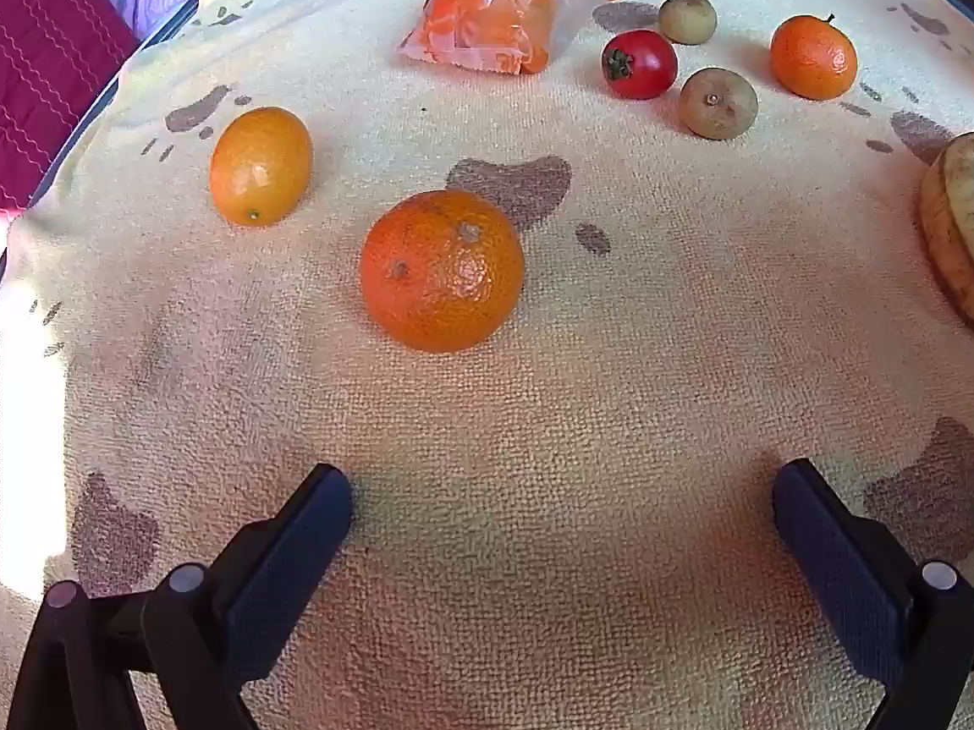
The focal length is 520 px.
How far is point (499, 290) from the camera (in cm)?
11.8
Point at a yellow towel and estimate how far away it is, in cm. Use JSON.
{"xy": [565, 402], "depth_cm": 12.2}
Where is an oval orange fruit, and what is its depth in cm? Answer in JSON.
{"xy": [261, 166], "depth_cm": 14.3}
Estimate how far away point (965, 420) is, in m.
0.110
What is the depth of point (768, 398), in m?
0.120
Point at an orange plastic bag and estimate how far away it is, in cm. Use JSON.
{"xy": [498, 13], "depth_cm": 17.0}
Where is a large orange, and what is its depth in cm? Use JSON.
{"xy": [442, 270], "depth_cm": 11.1}
